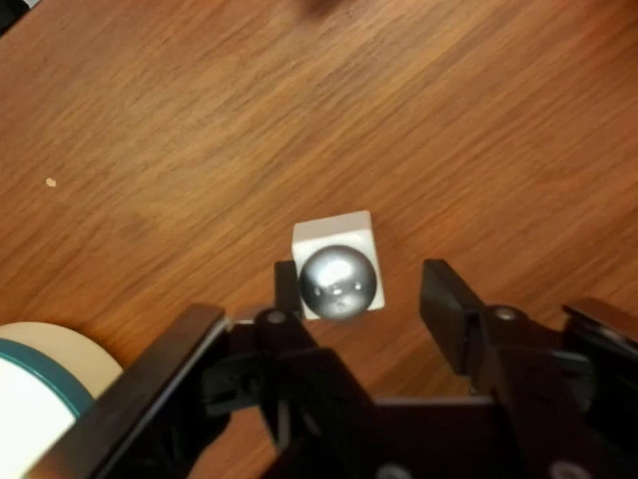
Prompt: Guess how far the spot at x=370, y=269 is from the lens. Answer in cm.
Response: 16

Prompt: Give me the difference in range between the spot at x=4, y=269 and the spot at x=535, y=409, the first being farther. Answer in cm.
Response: 16

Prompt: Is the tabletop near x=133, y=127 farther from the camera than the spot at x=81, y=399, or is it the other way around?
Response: tabletop near x=133, y=127

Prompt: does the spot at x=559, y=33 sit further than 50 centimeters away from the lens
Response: No

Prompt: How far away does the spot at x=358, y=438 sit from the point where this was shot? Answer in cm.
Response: 8

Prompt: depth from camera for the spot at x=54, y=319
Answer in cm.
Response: 25

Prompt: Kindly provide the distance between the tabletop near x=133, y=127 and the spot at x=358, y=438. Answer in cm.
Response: 21

